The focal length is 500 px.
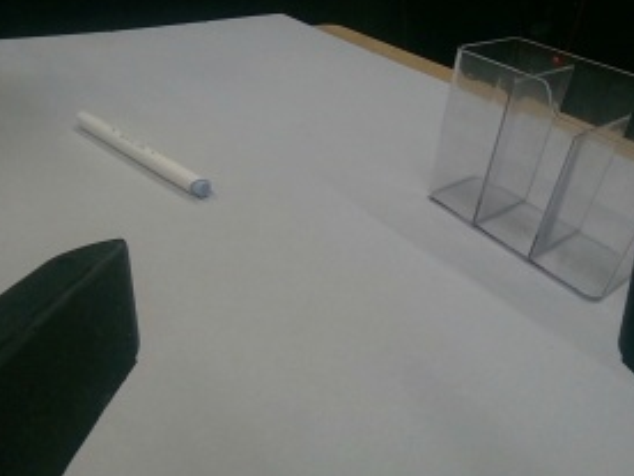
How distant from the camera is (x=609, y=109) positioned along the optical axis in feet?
0.903

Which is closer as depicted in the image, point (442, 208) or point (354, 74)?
point (442, 208)

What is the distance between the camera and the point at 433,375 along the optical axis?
0.218 metres

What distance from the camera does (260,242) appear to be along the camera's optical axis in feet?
0.936

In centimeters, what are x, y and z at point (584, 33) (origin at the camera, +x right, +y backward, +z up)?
(110.0, -200.0, 84.0)

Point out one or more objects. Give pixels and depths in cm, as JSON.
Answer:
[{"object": "pen", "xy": [143, 155], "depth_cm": 33.5}, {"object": "organiser", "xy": [573, 164], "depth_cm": 24.6}]

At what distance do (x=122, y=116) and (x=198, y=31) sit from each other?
278mm

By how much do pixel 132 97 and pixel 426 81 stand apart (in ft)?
0.983

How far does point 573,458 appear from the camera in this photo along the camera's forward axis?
0.622ft

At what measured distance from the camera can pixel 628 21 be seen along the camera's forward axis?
5.972ft

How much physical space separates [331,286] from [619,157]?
0.149m

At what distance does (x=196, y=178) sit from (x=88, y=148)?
0.104 meters

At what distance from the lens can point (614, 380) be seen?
0.221m

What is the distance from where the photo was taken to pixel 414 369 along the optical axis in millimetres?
220

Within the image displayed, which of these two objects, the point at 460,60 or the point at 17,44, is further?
the point at 17,44

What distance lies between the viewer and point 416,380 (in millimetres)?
215

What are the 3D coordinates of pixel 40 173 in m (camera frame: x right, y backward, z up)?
(-0.181, -0.326, 0.042)

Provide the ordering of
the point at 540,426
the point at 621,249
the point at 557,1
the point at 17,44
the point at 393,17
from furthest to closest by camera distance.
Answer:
the point at 557,1 > the point at 393,17 > the point at 17,44 > the point at 621,249 > the point at 540,426
